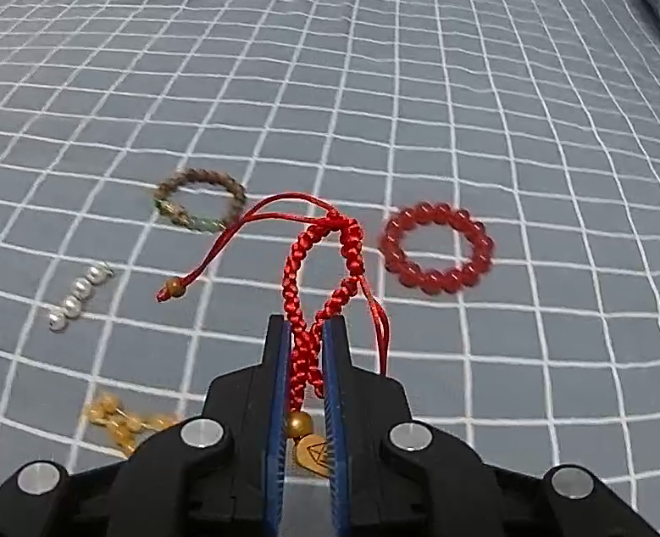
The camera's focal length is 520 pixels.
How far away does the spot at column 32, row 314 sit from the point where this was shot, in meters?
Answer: roughly 0.270m
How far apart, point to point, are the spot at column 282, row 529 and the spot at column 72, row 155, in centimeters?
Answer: roughly 30.1cm
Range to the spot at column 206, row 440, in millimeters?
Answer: roughly 73mm
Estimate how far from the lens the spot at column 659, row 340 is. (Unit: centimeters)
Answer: roughly 29.7cm
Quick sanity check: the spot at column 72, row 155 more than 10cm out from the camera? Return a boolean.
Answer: true
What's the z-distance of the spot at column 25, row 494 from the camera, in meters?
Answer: roughly 0.058m
